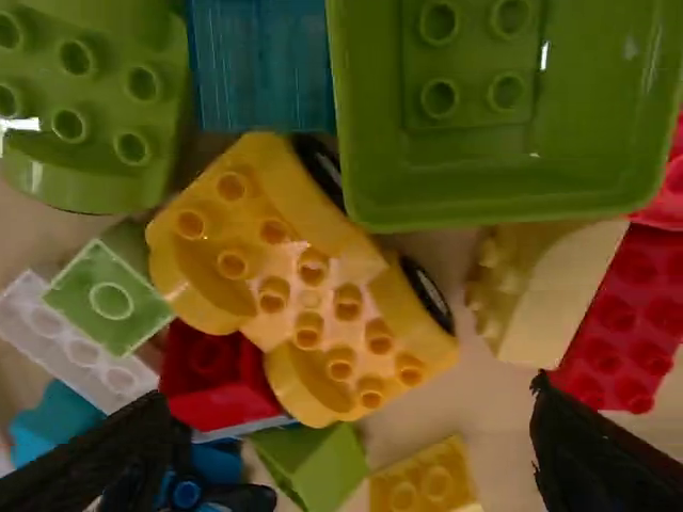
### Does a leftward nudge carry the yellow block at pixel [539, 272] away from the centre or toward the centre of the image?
Toward the centre

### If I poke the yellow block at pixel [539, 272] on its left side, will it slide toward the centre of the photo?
No

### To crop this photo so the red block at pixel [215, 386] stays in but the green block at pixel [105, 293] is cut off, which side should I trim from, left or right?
Left

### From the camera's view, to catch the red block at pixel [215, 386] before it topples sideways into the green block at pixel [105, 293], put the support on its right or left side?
Left

